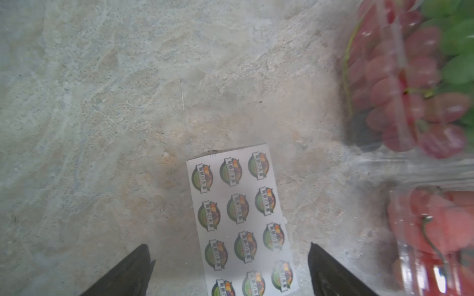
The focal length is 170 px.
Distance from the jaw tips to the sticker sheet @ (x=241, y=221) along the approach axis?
Around 3.8 cm
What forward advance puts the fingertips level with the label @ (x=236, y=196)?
Around 4.9 cm
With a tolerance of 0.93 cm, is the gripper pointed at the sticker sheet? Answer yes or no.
No
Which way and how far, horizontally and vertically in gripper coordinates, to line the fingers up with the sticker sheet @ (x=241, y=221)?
0.9 cm right / 2.1 cm down
